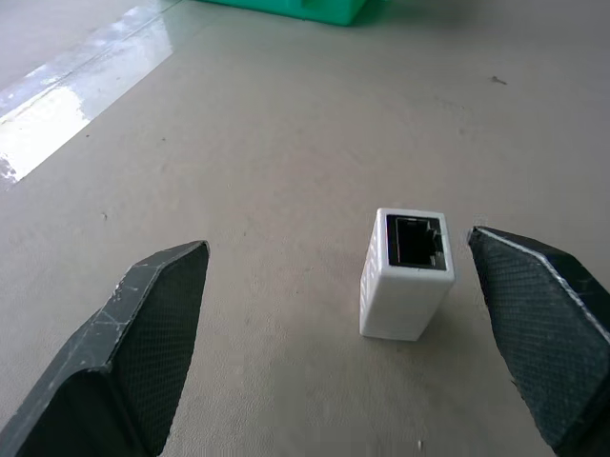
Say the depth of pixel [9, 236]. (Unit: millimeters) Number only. 130
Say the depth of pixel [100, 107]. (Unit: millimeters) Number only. 182
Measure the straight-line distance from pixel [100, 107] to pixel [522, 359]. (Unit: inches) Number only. 7.8
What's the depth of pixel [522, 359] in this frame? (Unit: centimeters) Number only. 7.7
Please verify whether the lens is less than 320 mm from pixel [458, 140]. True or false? true
